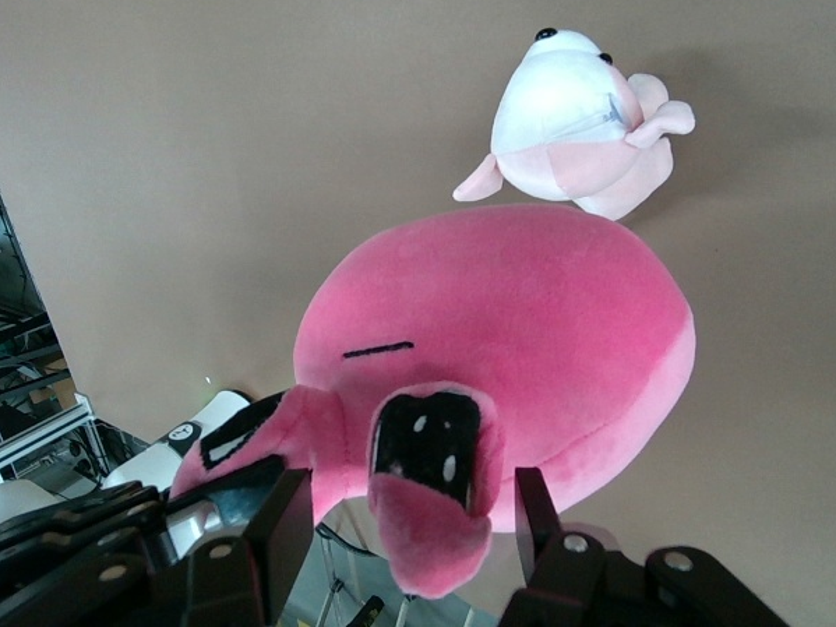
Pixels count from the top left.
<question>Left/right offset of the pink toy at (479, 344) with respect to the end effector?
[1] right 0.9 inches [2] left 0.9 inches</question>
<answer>[1] right 0.9 inches</answer>
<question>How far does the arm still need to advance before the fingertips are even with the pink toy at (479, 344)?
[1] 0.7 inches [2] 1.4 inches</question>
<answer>[2] 1.4 inches</answer>
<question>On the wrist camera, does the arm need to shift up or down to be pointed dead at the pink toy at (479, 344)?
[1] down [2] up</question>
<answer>[2] up</answer>
